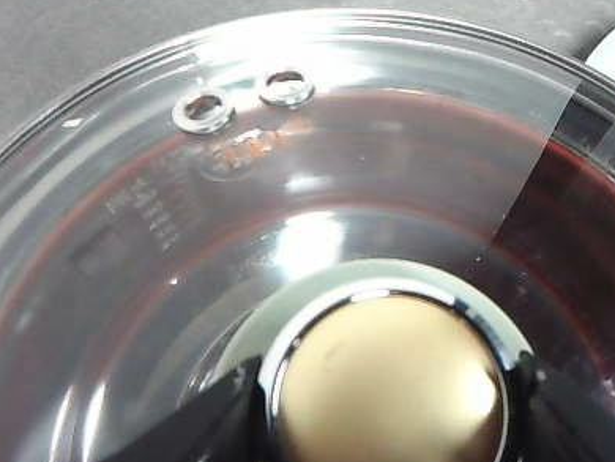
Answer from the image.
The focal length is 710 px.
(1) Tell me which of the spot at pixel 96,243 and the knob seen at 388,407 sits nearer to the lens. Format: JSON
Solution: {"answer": "knob seen at 388,407"}
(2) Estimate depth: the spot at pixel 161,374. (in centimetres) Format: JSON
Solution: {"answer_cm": 23.1}
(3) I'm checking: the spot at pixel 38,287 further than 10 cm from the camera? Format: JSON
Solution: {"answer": true}
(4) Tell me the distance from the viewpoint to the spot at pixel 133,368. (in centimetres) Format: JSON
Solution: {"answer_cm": 22.7}
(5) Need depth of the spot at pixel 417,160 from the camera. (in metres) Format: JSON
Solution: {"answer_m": 0.225}
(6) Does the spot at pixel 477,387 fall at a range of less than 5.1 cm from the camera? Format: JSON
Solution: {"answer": false}
